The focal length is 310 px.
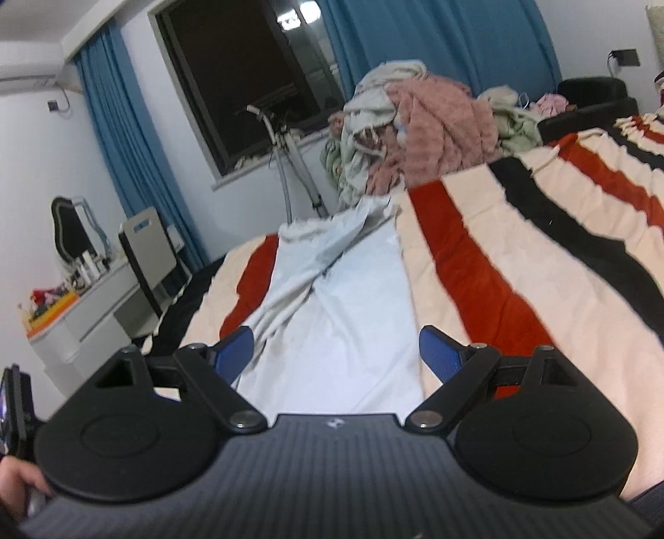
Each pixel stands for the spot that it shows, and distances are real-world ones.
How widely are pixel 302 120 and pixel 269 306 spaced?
63.72 inches

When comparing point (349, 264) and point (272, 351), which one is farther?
point (349, 264)

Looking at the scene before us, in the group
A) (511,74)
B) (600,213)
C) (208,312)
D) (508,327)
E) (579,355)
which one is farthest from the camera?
(511,74)

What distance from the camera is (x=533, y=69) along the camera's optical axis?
1.378m

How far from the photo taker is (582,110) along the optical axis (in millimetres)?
873

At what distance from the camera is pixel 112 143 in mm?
1595

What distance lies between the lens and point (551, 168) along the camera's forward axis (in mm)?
526

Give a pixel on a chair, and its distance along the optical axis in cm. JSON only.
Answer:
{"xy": [150, 253], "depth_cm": 132.2}

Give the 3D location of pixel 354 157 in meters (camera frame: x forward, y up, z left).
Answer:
(1.316, 0.448, -0.070)

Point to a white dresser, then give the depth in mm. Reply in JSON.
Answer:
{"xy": [79, 319], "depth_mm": 938}

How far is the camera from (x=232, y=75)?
165.5 centimetres

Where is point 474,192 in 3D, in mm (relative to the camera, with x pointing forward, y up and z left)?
(586, 138, -282)

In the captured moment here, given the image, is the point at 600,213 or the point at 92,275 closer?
the point at 600,213

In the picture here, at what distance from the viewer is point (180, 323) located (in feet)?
1.811

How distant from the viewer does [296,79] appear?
168.6 cm

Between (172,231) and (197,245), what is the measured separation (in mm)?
213

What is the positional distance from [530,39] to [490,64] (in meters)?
0.404

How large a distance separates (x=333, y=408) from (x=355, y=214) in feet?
1.630

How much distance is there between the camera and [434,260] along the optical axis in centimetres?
44.2
